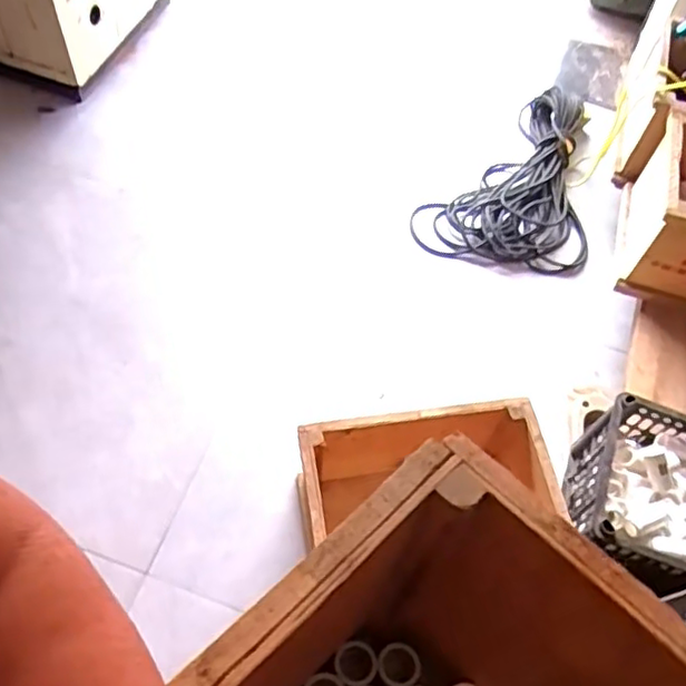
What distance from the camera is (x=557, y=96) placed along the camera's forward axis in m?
1.806

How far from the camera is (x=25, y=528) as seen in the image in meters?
0.262

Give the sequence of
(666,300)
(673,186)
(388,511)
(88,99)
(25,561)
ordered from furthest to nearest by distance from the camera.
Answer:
(88,99)
(666,300)
(673,186)
(388,511)
(25,561)

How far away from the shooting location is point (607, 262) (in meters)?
1.616

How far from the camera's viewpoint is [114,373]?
1.542 m

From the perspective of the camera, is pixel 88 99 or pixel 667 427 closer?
pixel 667 427

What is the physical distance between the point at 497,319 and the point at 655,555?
739mm

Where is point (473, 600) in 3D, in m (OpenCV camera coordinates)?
(0.084, 0.165, 0.446)

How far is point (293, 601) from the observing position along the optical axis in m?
0.325

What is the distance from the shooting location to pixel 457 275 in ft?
5.597

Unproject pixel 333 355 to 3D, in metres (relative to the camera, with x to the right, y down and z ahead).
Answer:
(-0.024, 0.032, 1.733)

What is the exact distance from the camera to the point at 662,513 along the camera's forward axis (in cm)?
108.9

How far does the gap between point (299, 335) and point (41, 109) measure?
96.2 centimetres

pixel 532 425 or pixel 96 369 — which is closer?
pixel 532 425

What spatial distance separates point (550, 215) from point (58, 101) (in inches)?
53.21

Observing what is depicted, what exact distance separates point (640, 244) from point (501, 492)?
1.368m

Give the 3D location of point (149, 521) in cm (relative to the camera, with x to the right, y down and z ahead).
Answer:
(-37.6, 34.8, 135.5)

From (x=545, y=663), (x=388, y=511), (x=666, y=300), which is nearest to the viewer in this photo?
(x=388, y=511)

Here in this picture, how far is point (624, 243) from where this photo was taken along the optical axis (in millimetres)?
1590

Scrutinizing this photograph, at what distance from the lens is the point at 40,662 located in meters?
0.238

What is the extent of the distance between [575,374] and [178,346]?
89.5 cm

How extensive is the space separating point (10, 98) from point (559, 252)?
153.5 cm

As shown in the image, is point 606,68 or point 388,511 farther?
point 606,68
